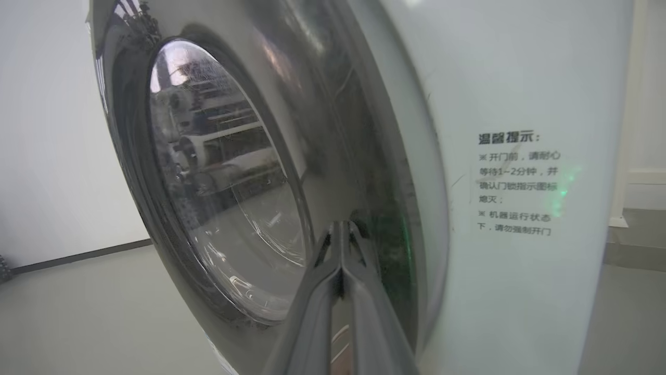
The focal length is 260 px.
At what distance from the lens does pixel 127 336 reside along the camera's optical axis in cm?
75.9

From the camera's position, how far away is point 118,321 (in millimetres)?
833

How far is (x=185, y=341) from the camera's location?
702 millimetres

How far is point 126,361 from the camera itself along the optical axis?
26.20 inches

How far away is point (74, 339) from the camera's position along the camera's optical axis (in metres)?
0.782

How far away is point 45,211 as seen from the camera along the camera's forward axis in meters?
1.144

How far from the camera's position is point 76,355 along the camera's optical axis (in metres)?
0.710

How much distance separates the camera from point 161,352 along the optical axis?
0.679m

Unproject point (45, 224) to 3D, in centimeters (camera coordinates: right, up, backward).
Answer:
(-137.1, -17.8, -115.5)

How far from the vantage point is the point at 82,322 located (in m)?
0.859
